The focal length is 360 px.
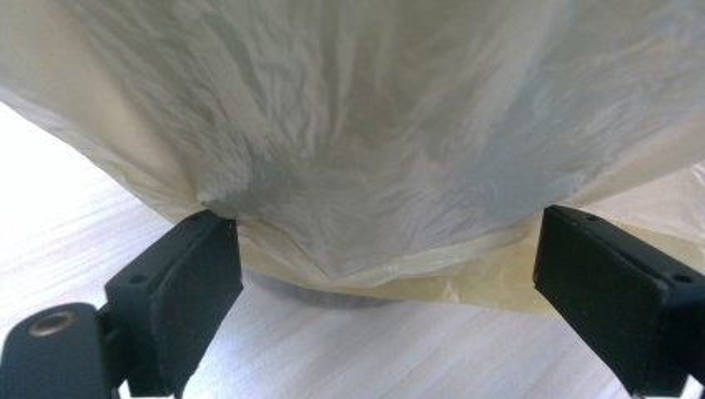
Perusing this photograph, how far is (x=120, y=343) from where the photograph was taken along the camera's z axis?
0.061 meters

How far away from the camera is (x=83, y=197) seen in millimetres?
192

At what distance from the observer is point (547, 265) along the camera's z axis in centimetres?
9.1

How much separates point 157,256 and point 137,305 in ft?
0.037

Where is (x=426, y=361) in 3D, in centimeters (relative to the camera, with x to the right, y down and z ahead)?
(3.5, 7.7, 17.1)

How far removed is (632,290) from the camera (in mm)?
67

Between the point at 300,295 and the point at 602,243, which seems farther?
the point at 300,295

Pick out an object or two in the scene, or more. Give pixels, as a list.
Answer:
- hanging liner (358, 167)

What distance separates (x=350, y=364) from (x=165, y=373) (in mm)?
116

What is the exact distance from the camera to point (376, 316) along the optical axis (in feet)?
0.587

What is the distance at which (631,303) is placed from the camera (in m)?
0.068

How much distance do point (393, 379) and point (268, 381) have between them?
0.056 m

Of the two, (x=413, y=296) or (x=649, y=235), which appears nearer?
(x=413, y=296)

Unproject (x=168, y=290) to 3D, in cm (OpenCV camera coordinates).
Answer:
(-3.3, 1.6, 6.4)

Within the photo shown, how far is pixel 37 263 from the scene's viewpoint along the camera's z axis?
172 mm

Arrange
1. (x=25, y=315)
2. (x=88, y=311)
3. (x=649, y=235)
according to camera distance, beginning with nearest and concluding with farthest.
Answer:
(x=88, y=311), (x=25, y=315), (x=649, y=235)

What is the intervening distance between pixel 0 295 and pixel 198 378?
0.099 metres

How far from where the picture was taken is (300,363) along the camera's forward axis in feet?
0.538
